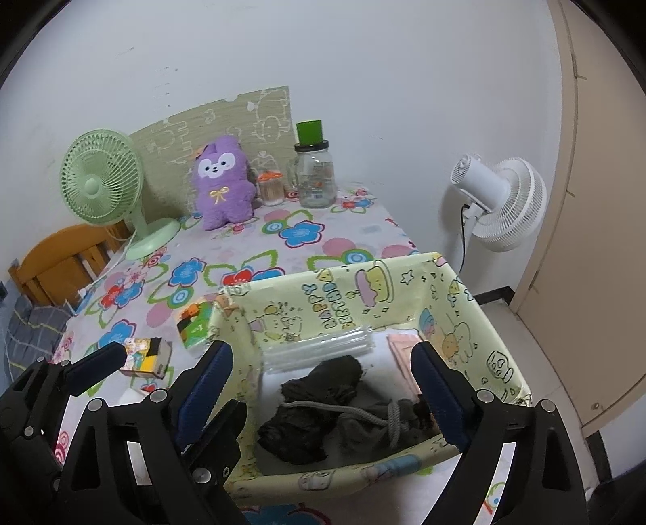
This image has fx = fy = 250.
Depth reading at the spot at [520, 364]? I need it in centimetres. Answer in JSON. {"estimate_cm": 84.2}
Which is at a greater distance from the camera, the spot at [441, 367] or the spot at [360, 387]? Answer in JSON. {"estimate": "spot at [360, 387]"}
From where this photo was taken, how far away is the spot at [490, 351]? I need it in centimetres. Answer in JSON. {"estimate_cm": 13.1}
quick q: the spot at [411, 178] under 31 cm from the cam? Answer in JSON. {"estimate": false}
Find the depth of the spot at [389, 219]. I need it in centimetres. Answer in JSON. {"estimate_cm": 45.8}
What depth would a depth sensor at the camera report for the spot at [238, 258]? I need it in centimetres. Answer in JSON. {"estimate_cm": 40.8}
